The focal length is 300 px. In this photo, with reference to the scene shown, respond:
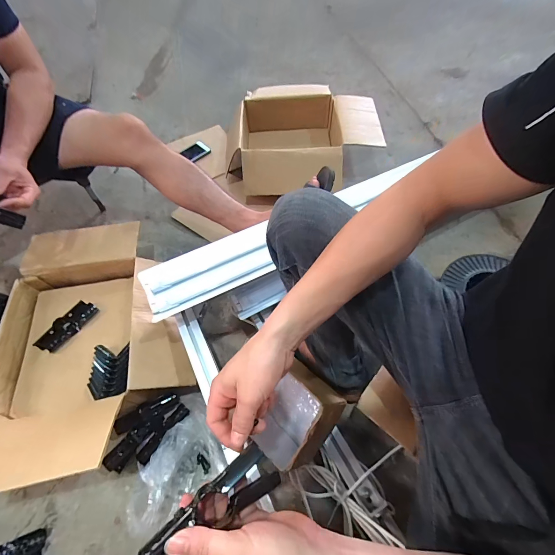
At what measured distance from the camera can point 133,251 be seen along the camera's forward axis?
0.733m

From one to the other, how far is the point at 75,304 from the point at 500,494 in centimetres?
84.5

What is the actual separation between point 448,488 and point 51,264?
0.867m

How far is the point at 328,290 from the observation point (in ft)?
1.111

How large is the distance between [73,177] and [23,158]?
6.31 inches

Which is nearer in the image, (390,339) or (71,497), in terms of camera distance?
(390,339)

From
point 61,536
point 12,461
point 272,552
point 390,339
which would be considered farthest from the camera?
point 61,536

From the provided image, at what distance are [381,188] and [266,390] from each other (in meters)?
0.588

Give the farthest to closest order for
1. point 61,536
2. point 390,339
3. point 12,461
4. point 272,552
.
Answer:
point 61,536
point 12,461
point 390,339
point 272,552

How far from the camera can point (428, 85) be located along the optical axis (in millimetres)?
1206

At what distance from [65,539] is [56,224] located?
0.886 meters

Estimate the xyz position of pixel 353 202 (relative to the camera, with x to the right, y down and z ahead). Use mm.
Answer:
(183, -181, 721)

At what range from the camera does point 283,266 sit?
416 mm

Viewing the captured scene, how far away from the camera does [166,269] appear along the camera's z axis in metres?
0.622

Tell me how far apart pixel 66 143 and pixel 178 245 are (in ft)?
1.187

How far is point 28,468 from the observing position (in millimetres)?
472

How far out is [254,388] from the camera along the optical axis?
30.6cm

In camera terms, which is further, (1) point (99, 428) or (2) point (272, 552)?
(1) point (99, 428)

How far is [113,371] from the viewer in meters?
0.615

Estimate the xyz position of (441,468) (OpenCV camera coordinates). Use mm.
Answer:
(197, 230, 361)

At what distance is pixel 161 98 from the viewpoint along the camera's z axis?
1.293 metres

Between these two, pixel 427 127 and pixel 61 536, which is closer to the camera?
pixel 61 536

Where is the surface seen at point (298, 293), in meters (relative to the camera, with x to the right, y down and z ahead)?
(0.023, 0.018, 0.336)
